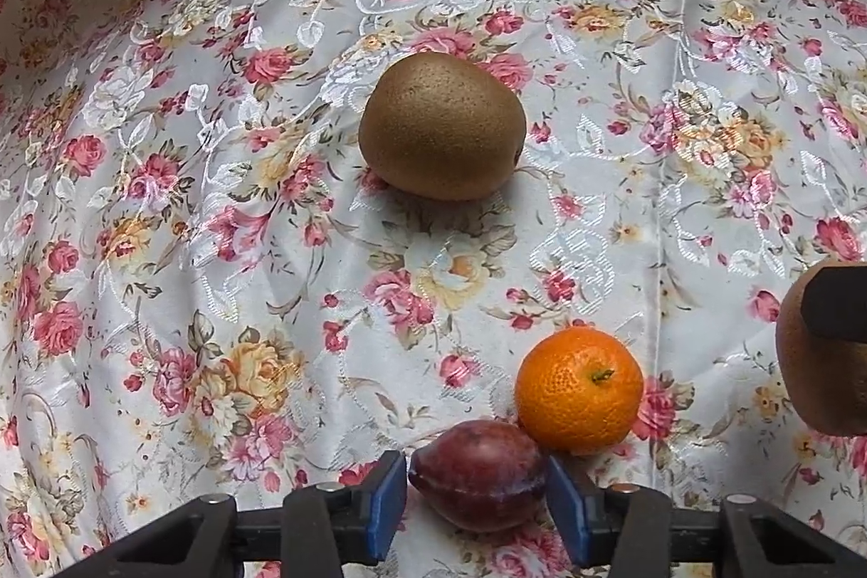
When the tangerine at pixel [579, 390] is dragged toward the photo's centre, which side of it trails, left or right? right
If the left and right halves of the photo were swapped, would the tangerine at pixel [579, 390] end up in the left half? yes
